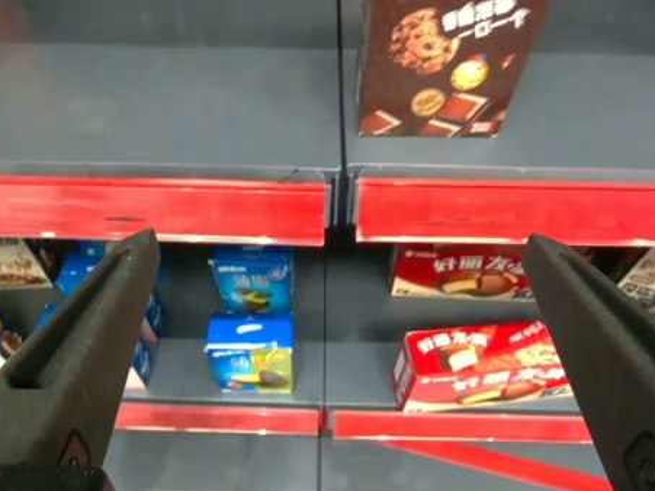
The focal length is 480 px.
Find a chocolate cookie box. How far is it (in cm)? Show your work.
Position in the image: (446, 48)
Edge pixels: (359, 69), (523, 69)
Size in pixels = 523 - 359 = 164 px
True size ≈ 9.3 cm
Depth = focal length × true size / size in pixels = 480 × 9.3 / 164 = 27.2 cm
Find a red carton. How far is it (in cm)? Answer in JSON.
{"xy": [465, 368], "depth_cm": 52.5}
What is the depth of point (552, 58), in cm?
35.7
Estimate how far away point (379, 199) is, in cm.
29.1
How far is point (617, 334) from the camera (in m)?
0.087
